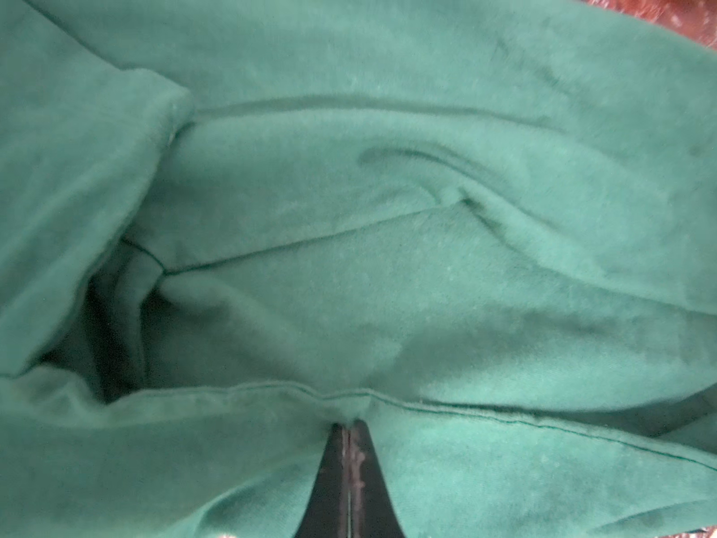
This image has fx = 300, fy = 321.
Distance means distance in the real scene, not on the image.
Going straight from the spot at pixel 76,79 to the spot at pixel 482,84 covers 15.3cm.
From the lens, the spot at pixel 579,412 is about 14.5cm away.
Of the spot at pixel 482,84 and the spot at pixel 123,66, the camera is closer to the spot at pixel 123,66.
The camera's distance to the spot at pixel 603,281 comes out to 14.7cm.
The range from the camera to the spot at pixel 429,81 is 12.8cm.
